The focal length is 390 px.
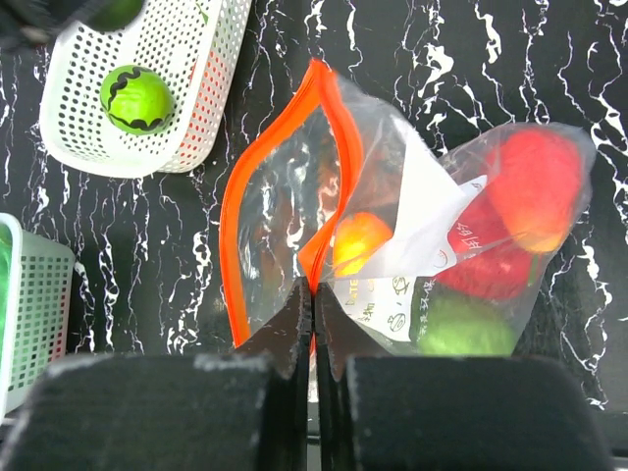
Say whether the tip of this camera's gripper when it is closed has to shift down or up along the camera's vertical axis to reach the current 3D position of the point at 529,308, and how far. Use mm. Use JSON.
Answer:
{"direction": "down", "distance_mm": 43}

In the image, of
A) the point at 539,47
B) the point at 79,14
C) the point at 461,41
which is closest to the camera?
the point at 79,14

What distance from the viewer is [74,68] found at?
1.648 feet

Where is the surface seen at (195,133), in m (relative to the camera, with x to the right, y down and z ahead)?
(-0.137, -0.119, 0.431)

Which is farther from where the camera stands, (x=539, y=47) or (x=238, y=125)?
(x=238, y=125)

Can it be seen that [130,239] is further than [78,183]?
No

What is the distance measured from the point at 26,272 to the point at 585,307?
608mm

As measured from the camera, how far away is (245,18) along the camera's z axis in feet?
1.532

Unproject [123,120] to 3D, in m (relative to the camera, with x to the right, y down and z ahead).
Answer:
(-0.224, -0.137, 0.438)

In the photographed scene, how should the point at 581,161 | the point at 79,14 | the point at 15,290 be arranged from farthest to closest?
the point at 15,290 > the point at 581,161 > the point at 79,14

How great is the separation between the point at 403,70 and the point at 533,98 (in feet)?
0.432

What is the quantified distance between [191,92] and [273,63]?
0.401 ft

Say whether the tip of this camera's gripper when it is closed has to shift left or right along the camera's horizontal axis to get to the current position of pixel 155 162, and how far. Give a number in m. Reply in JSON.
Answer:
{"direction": "left", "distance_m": 0.171}

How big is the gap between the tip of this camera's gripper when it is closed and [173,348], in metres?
0.399

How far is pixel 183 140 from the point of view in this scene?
412 mm

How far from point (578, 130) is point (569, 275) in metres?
0.132

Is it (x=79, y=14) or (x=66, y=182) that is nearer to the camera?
(x=79, y=14)

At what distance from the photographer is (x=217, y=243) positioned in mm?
474

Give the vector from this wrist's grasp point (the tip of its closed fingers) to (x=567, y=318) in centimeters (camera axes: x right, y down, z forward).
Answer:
(22.4, 5.1, 18.8)

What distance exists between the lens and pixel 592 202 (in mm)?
339

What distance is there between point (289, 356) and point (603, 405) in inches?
14.52

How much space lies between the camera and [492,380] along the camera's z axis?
0.033m

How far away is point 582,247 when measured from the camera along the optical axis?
1.110 feet

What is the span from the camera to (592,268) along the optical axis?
335 millimetres

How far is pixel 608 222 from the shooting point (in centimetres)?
33.3

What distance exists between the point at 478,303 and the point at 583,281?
105mm

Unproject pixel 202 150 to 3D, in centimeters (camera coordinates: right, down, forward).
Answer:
(-13.9, -10.8, 46.4)
